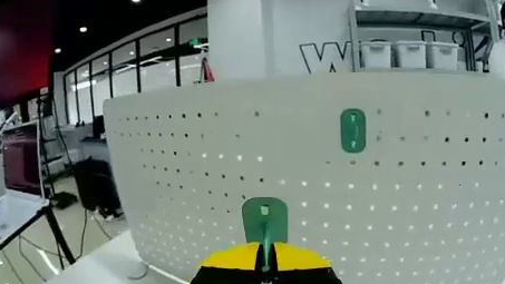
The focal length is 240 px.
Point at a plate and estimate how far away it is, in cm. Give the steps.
Position in the image: (352, 130)
Edges: (353, 108), (353, 153)
Apparent size = 153 - 108 = 45 px
Actual size ≈ 4.5 cm
Depth = focal length · actual size / apparent size = 240 · 4.5 / 45 = 24.0 cm
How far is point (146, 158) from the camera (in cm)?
33.9
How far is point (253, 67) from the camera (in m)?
2.47
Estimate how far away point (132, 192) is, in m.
0.38
